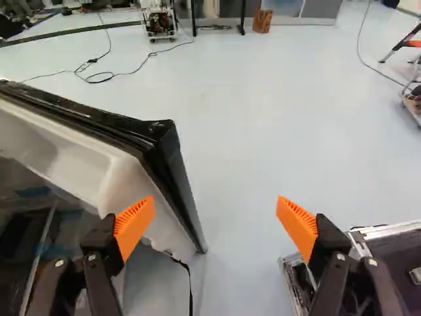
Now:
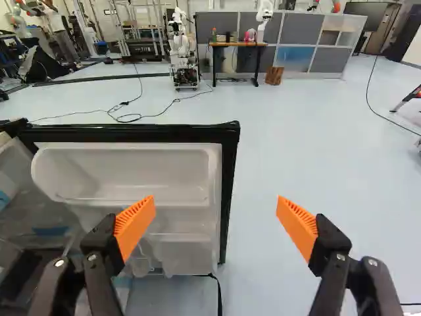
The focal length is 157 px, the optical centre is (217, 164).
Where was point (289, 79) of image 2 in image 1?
[278, 25]
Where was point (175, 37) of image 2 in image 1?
out of view
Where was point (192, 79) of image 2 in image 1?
[168, 27]
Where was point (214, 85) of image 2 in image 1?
[194, 35]
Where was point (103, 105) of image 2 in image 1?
[68, 64]
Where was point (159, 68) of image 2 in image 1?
[128, 15]
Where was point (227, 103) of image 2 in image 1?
[211, 56]
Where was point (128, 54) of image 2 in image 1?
[89, 1]
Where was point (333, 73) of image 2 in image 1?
[326, 19]
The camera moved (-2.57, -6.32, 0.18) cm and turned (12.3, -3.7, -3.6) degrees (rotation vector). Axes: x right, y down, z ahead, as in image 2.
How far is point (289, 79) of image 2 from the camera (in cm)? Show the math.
Same point in image 1: (278, 25)
Lens distortion: small
Without the rotation = (278, 25) rotated by (-12.3, 3.7, 3.6) degrees = (287, 77)
Disparity in x = 287 - 289 = -2 px, too small to triangulate
Depth by eye ≈ 362.6 cm
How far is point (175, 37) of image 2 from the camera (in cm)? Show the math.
Same point in image 1: out of view, so can't triangulate
Depth by eye ≈ 249.3 cm
